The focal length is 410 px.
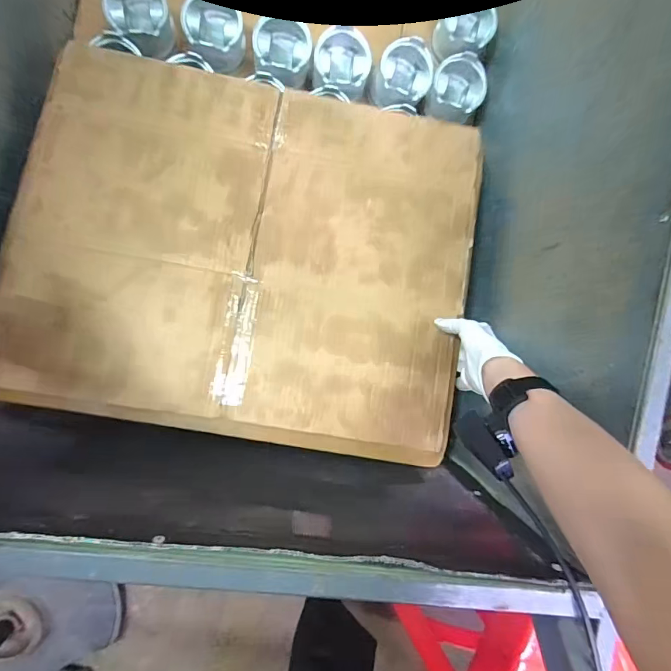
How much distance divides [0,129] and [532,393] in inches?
27.24

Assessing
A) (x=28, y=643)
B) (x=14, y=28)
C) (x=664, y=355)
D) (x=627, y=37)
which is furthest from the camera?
(x=28, y=643)

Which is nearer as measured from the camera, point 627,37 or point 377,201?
point 627,37

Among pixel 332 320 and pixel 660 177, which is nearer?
pixel 660 177

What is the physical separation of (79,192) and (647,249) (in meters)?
0.66

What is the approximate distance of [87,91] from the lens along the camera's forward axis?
0.56 metres

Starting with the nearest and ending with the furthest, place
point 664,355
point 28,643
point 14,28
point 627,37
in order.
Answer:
point 664,355
point 627,37
point 14,28
point 28,643

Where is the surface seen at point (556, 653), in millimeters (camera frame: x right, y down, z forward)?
(185, 266, 344)

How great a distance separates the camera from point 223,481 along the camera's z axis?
511 millimetres

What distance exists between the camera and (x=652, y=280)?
0.34 meters

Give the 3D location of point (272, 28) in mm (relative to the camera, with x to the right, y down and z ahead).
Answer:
(-99, -480, 643)

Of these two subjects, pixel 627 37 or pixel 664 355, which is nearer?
pixel 664 355

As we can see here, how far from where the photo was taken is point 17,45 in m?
0.51

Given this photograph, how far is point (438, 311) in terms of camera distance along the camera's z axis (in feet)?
1.94

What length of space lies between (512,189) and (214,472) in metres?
0.59

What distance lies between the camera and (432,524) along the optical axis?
0.41 m

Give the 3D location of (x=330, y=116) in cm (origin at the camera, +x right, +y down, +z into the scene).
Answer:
(-0.7, -32.9, 61.7)

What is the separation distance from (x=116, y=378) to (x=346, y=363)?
1.012ft

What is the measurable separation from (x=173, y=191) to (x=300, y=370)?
0.31 metres

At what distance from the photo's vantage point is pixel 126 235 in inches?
21.93

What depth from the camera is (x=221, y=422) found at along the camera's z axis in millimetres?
548

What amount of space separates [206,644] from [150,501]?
743mm

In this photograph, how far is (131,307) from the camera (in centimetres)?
54.6
